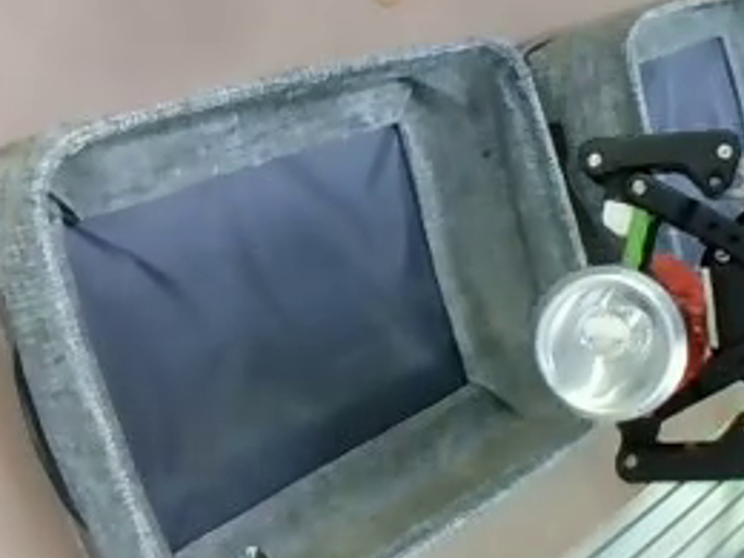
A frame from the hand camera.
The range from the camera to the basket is 0.342 meters.
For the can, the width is 0.049 meters.
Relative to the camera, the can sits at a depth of 0.329 meters.
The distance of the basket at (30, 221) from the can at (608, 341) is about 0.207 meters.
